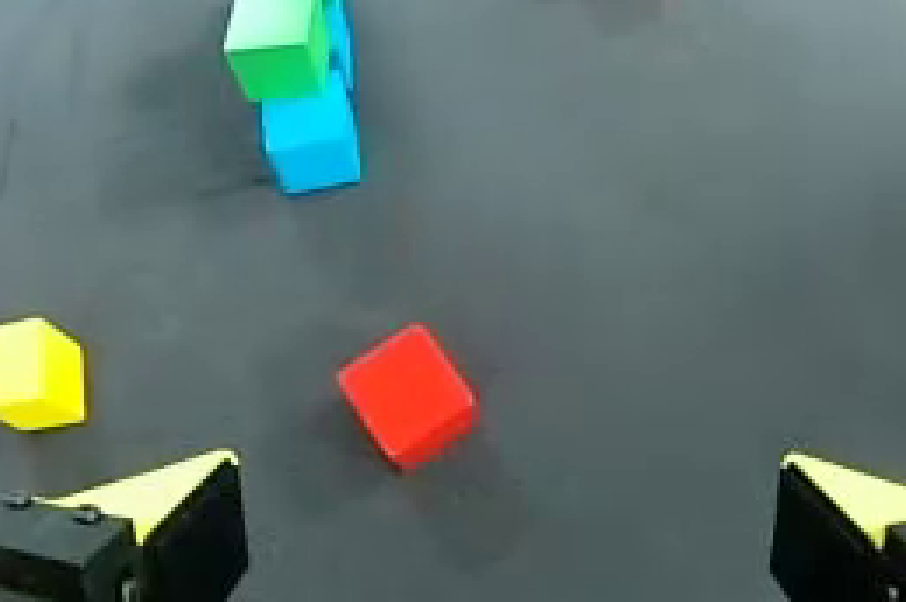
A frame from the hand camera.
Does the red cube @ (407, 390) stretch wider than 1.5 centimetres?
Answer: yes
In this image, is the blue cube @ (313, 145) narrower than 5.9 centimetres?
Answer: yes
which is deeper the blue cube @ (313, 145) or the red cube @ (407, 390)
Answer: blue cube
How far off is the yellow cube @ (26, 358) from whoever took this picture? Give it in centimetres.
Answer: 20.5
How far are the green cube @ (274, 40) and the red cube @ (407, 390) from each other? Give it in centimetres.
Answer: 12.0
